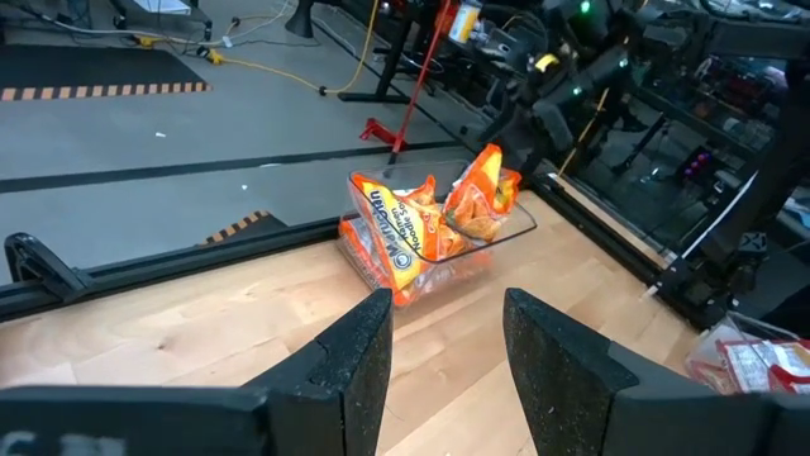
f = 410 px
What's the approach-axis offset to the orange packets at column 424, row 228 from the fingertips? I need it in centimetres. A rough figure will do.
34
